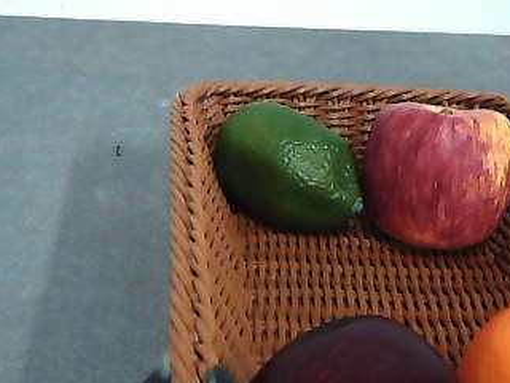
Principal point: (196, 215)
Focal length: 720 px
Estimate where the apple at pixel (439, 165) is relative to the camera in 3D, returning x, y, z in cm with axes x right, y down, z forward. 11.1, -2.3, 33.1
